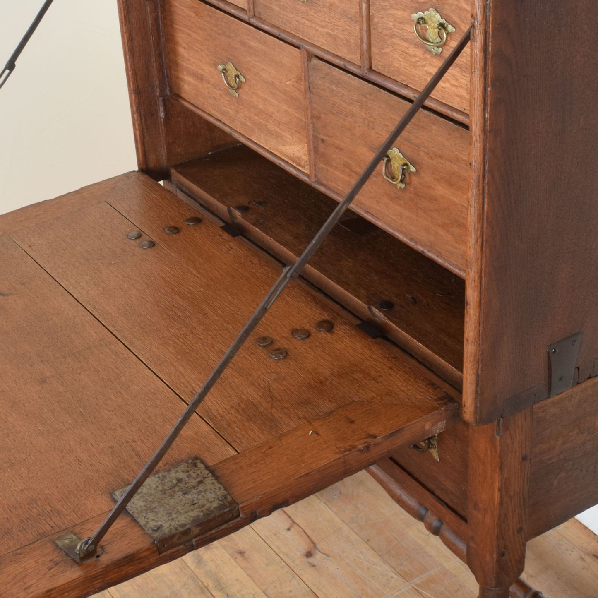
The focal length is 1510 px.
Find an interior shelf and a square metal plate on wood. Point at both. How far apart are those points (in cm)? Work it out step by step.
Interior shelf: pixel (341, 257), depth: about 179.2 cm
Square metal plate on wood: pixel (180, 504), depth: about 141.0 cm
Offset across the image: about 29.0 cm
Depth offset = 179.2 - 141.0 = 38.2 cm
Total distance = sqrt(offset across the image^2 + depth offset^2) = sqrt(29.0^2 + 38.2^2) = 48.0 cm
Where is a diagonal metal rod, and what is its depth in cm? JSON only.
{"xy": [267, 304], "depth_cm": 142.6}
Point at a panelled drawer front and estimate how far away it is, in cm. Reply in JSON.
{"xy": [419, 143], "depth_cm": 151.7}
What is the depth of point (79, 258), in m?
1.80
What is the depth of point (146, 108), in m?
2.00
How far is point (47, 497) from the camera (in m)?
1.42
